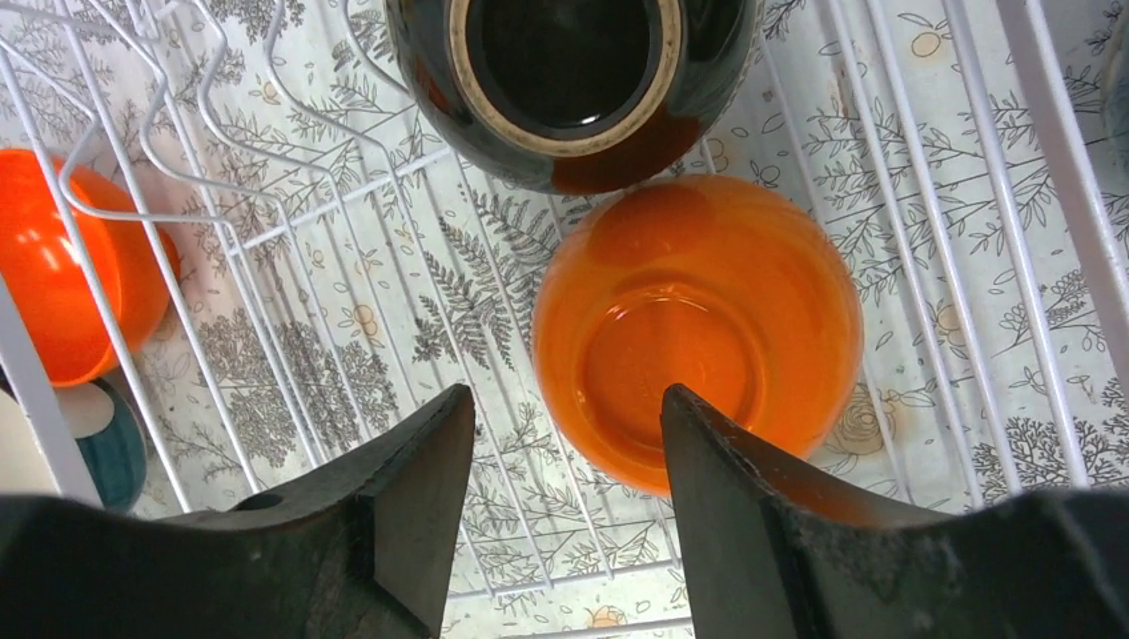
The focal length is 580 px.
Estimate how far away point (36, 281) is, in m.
0.296
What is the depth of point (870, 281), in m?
0.217
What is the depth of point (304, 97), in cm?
27.4
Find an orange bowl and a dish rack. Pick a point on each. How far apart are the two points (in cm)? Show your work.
Orange bowl: at (718, 306), depth ≈ 15.2 cm
Dish rack: at (1056, 135), depth ≈ 10.2 cm
Difference across the image ≈ 5.6 cm
Depth difference = 15.2 − 10.2 = 5.0 cm
Straight-line distance = √(difference across the image² + depth difference²) = √(5.6² + 5.0²) = 7.5 cm
